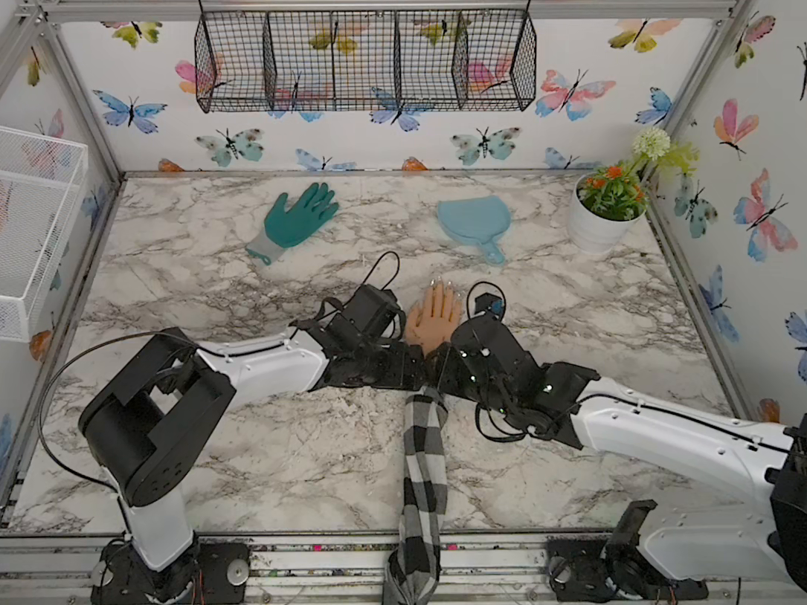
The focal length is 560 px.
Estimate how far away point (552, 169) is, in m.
1.275
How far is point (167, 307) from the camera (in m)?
1.026
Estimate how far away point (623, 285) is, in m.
1.055
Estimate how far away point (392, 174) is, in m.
1.261
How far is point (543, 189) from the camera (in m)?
1.210
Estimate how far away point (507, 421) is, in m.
0.630
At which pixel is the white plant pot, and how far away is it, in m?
(608, 213), 1.031 m
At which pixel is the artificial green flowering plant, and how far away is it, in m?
(605, 190), 0.971 m
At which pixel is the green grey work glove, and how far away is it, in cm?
(285, 227), 113.5 cm
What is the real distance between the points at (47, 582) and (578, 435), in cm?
72.3
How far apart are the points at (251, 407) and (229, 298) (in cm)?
21.8
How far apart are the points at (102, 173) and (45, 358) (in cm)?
41.2
